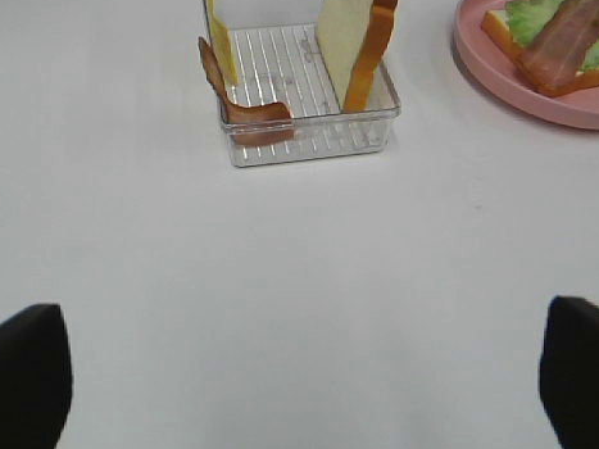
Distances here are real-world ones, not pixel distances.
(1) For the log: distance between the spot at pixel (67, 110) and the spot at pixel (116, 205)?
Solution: The distance separating the spot at pixel (67, 110) and the spot at pixel (116, 205) is roughly 11.1 centimeters.
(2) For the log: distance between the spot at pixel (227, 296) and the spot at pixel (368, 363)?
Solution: The distance separating the spot at pixel (227, 296) and the spot at pixel (368, 363) is roughly 9.8 centimeters.
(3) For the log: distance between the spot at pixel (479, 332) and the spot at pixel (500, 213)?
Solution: The distance separating the spot at pixel (479, 332) and the spot at pixel (500, 213) is roughly 10.2 centimeters.
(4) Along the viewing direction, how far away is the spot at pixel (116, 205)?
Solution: From where the picture was taken, the spot at pixel (116, 205) is about 45.4 centimeters away.
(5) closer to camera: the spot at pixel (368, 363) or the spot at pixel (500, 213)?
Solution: Checking the spot at pixel (368, 363) against the spot at pixel (500, 213), the one with less depth is the spot at pixel (368, 363).
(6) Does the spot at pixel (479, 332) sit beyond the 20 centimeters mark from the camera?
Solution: Yes
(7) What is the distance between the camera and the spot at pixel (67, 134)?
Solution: The spot at pixel (67, 134) lies at roughly 49.3 centimeters from the camera.
